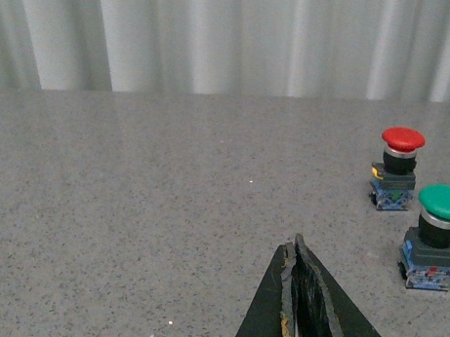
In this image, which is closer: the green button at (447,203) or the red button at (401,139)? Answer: The green button is closer.
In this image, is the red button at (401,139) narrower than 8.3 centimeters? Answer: yes
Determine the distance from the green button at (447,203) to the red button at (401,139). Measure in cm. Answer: About 10.1 centimeters.
